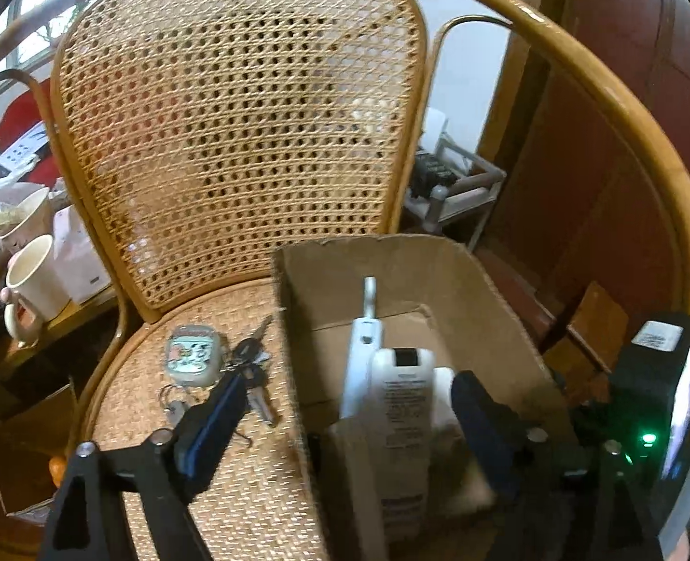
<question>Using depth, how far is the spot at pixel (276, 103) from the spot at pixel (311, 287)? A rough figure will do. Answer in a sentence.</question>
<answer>The vector from the spot at pixel (276, 103) to the spot at pixel (311, 287) has a length of 17 centimetres.</answer>
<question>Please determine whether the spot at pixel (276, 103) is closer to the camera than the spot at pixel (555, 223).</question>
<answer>yes</answer>
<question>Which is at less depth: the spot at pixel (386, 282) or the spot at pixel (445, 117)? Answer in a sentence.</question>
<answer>Of the two, the spot at pixel (386, 282) and the spot at pixel (445, 117), the one nearest the camera is the spot at pixel (386, 282).</answer>
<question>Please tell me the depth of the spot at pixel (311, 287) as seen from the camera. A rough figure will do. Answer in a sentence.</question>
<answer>Relative to the camera, the spot at pixel (311, 287) sits at a depth of 26 centimetres.</answer>
